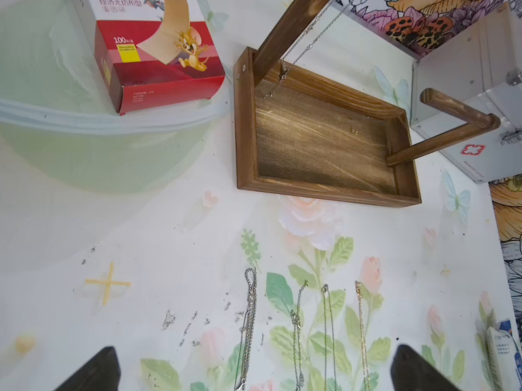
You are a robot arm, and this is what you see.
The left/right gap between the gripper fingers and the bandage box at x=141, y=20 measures 0.105m to the left.
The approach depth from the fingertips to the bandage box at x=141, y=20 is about 0.232m.
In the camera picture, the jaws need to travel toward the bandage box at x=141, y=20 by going up.
